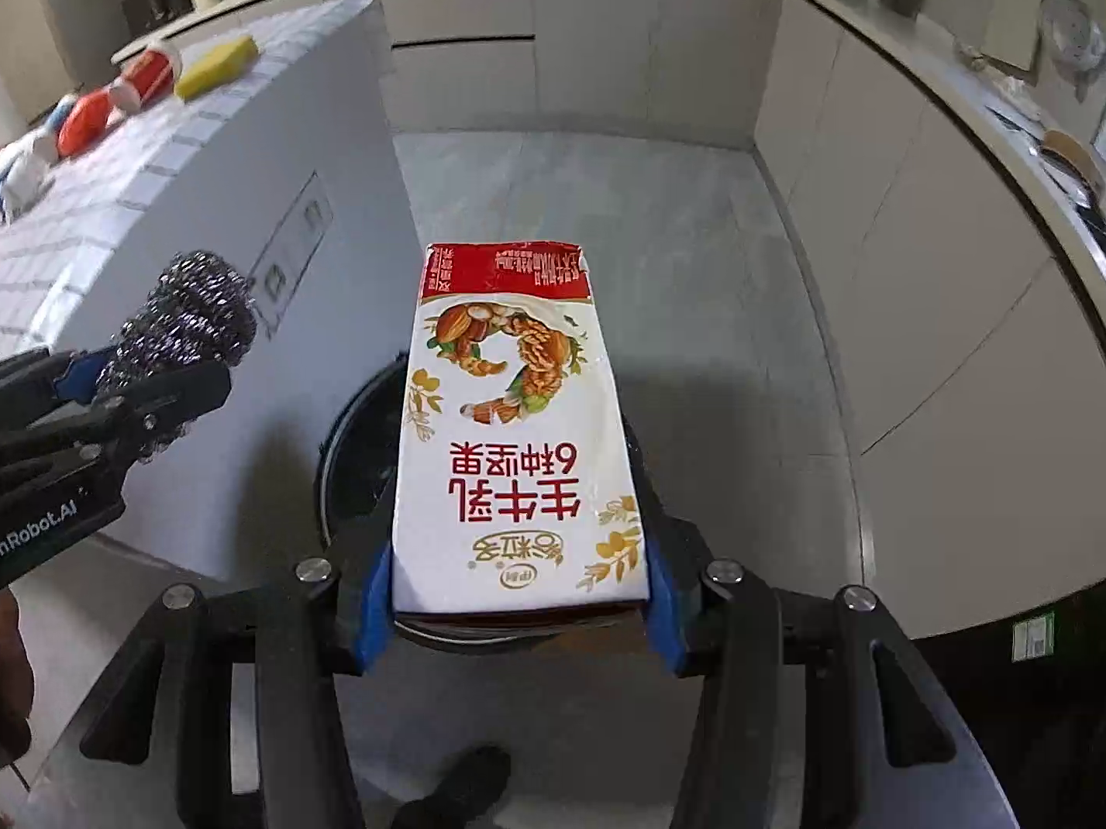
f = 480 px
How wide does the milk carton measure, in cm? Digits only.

4.9

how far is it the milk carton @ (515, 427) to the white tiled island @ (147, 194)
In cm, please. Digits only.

31.9

